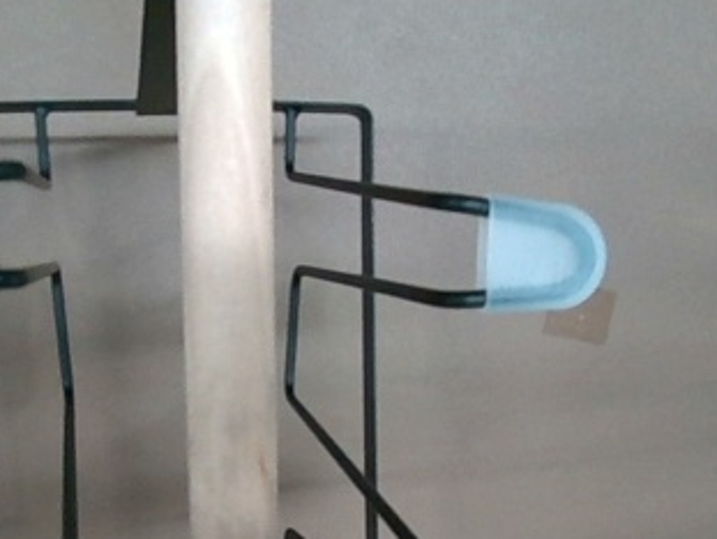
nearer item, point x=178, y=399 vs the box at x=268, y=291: Not in this picture.
